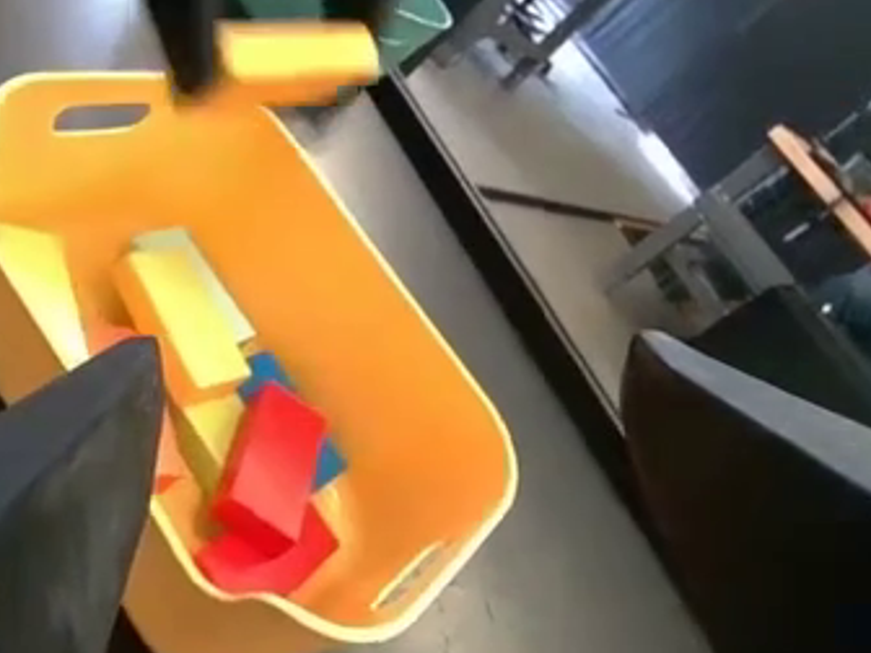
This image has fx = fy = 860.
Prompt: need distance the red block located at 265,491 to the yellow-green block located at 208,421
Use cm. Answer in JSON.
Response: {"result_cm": 4}

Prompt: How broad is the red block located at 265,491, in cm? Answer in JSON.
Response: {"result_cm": 3}

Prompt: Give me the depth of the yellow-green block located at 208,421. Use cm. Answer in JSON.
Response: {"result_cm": 32}

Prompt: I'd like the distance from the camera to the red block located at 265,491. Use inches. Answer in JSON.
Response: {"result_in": 12}

